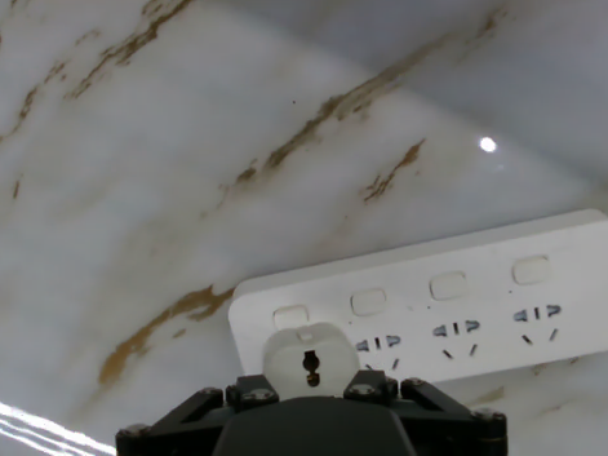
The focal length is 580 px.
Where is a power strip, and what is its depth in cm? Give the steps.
Pixel: (502, 299)
Edge pixels: (421, 244), (448, 379)
Apparent size = sqrt((448 - 421)^2 + (379 - 244)^2) = 138 px
True size ≈ 7.7 cm
Depth = focal length * true size / apparent size = 580 * 7.7 / 138 = 32.4 cm
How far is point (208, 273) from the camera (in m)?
0.335
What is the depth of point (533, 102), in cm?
30.4
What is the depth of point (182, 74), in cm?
30.2
